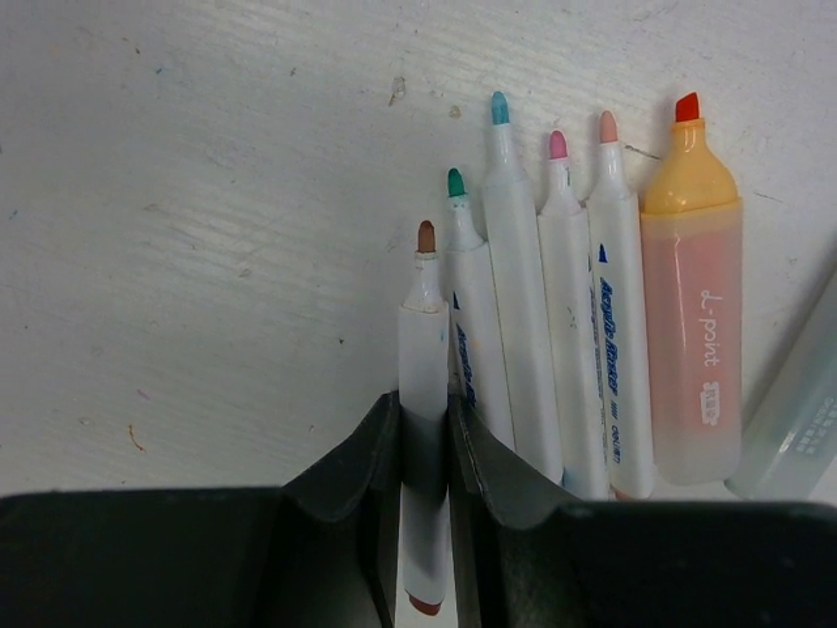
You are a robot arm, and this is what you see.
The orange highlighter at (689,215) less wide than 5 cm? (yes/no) yes
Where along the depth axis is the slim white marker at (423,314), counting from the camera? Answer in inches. Somewhere near 4.8 in.
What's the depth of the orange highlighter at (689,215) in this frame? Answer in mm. Looks like 124 mm.
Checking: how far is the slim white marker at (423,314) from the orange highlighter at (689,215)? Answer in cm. About 6.9 cm apart.
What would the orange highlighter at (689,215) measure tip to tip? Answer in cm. It comes to about 10.7 cm.
